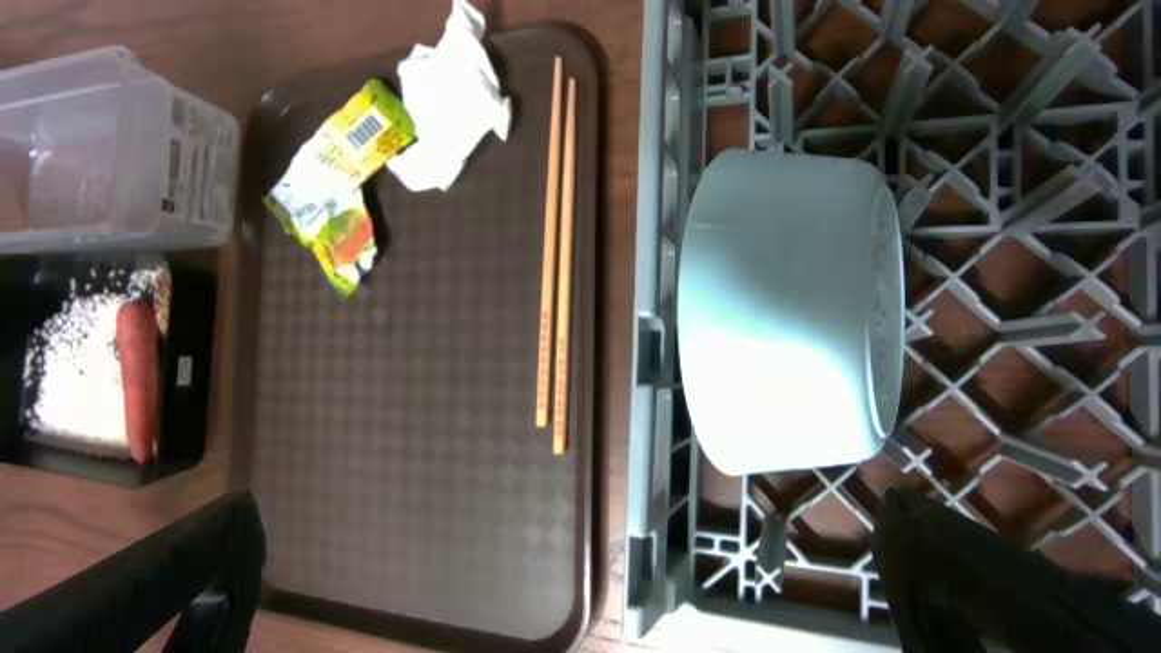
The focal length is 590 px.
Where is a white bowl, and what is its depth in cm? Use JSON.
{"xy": [791, 243], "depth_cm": 16.4}
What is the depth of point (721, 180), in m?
0.18
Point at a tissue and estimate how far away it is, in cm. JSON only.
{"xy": [448, 84], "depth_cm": 39.2}
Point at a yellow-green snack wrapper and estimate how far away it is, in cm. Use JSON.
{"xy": [365, 135], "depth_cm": 41.8}
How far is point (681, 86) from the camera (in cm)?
29.8
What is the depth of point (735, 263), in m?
0.17
